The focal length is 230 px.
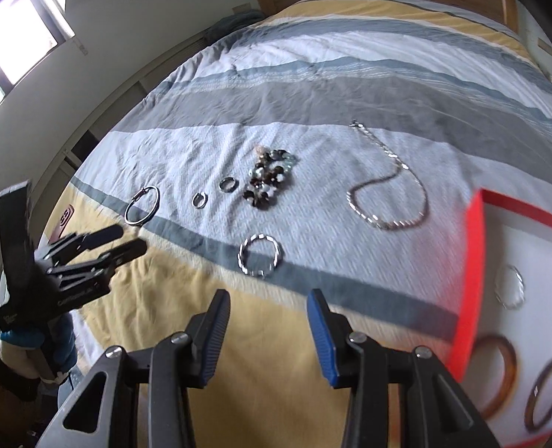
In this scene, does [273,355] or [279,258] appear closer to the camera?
[273,355]

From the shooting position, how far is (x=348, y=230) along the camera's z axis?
18.4cm

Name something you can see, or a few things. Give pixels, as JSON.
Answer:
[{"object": "twisted silver bracelet", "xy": [259, 254]}, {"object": "large silver bangle", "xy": [142, 206]}, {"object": "red phone", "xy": [63, 218]}, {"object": "silver chain", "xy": [387, 196]}, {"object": "thin silver bracelet", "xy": [510, 287]}, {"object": "red box", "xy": [471, 281]}]

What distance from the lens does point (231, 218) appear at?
0.232 metres

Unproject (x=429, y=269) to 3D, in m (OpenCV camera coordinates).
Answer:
(0.120, 0.034, 0.146)

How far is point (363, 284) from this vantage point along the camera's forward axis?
157mm

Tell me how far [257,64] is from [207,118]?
10.47 inches

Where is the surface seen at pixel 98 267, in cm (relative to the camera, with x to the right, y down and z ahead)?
(-15.0, 3.5, 14.7)

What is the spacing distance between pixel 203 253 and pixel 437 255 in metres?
0.217

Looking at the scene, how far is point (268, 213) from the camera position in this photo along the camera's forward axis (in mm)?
220

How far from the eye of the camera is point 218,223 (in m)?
0.235

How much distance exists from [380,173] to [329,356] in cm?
18.5

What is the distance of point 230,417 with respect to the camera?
0.126m

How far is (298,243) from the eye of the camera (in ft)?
0.634

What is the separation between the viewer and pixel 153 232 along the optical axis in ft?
0.861

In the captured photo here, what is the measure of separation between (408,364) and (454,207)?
0.168 m

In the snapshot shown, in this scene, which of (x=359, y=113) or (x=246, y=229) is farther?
(x=359, y=113)

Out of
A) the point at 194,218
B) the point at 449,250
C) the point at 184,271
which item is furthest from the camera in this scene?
the point at 194,218
